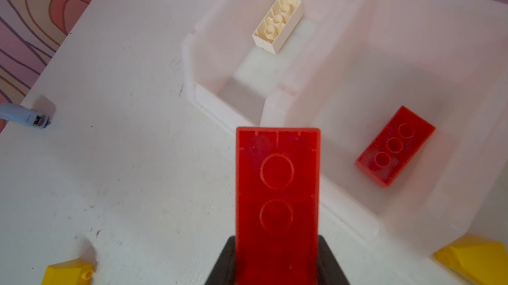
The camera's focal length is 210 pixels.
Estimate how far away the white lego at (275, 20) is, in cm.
27.3
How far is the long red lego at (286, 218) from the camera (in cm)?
8.3
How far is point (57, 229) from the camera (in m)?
0.288
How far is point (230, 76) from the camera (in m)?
0.283
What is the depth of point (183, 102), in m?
0.293
